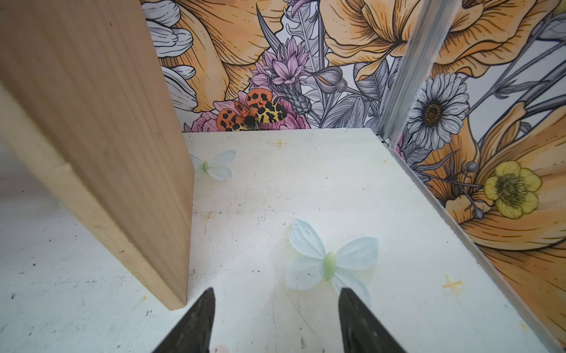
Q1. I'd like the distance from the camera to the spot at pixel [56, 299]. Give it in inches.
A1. 7.5

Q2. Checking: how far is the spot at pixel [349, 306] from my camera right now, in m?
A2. 0.078

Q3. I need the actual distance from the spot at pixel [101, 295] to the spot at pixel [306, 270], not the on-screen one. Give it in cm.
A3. 20.5

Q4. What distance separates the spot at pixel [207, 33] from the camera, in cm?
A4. 33.4

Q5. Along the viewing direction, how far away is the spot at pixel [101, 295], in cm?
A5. 19.3

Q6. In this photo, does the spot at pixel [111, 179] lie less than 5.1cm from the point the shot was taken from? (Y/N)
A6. N

